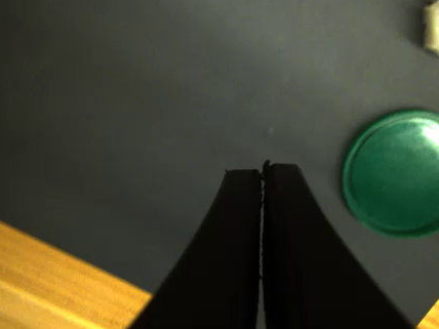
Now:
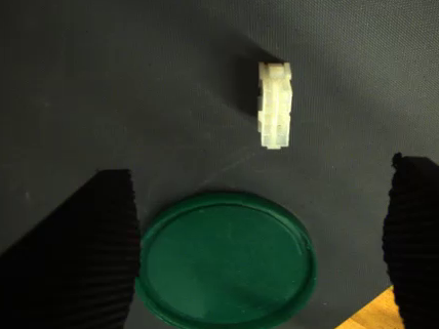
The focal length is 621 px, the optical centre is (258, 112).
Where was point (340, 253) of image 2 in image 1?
out of view
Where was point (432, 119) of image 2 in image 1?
out of view
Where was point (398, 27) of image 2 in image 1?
out of view
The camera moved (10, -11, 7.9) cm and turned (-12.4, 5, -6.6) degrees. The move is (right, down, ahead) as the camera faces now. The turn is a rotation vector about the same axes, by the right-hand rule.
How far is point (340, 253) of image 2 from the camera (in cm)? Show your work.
In image 1: out of view, so can't triangulate
Depth by eye: about 24.0 cm
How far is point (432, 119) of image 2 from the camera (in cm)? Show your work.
In image 1: out of view, so can't triangulate
Depth by eye: about 21.4 cm
